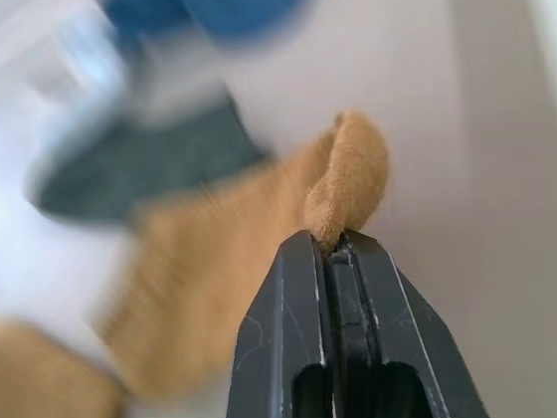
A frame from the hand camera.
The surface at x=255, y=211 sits 14.0 centimeters from the camera.
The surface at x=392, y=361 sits 5.6 centimeters from the camera.
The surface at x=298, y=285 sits 6.7 centimeters from the camera.
